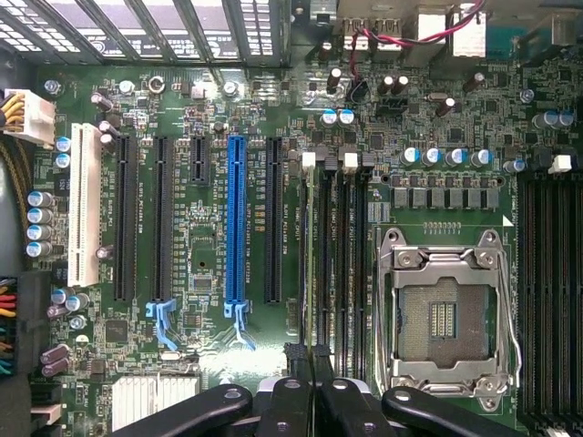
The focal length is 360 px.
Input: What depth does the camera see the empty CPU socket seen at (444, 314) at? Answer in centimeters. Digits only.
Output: 20.1
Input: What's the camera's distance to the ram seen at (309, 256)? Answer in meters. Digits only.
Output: 0.195
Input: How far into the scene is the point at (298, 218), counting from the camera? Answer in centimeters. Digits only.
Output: 20.3
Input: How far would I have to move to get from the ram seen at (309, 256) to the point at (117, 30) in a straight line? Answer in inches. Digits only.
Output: 5.8
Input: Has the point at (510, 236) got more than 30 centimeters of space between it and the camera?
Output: No.
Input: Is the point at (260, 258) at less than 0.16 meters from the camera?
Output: No.
